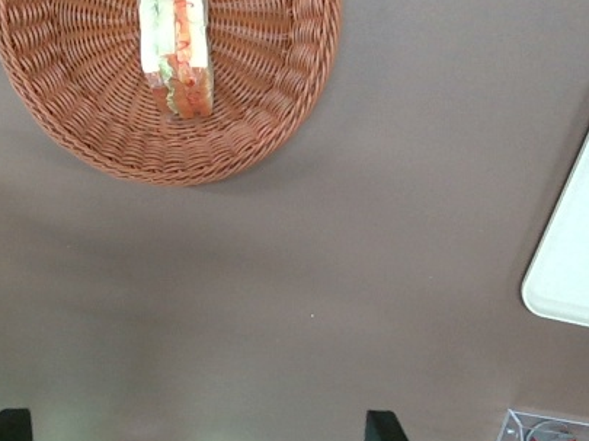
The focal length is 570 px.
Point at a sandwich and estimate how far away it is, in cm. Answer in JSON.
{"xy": [173, 24], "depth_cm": 42.7}
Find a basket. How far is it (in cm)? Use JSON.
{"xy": [67, 99], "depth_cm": 52.2}
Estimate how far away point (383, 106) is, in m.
0.536
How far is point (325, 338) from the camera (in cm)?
63.0
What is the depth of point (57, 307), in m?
0.632
